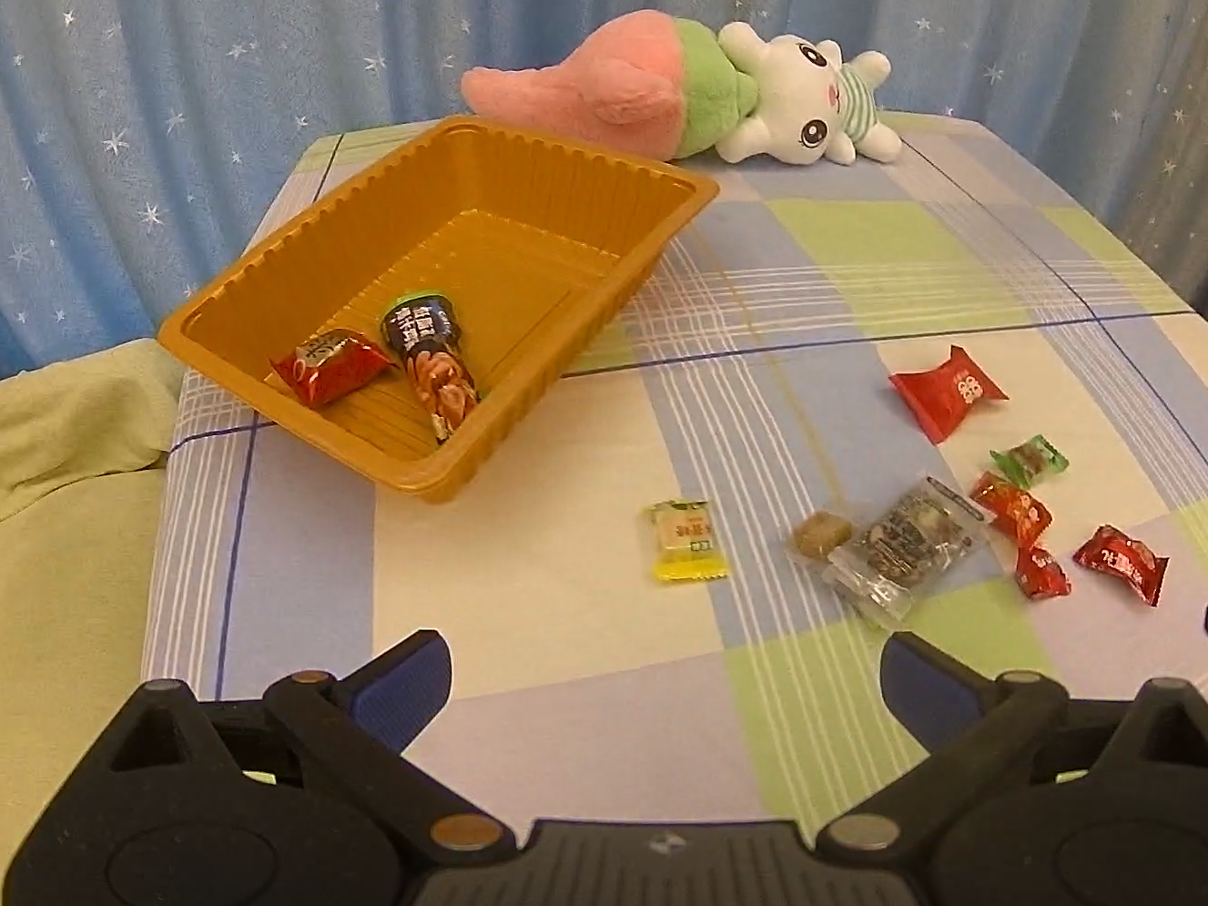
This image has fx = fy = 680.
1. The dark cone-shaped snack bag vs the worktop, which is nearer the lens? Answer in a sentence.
The dark cone-shaped snack bag is closer.
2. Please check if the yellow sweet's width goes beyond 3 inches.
No
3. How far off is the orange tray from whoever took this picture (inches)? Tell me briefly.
Around 16.0 inches.
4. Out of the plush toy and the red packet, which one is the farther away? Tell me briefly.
Looks like the plush toy.
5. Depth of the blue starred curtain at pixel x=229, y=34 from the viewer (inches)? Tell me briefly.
Estimated at 19.7 inches.
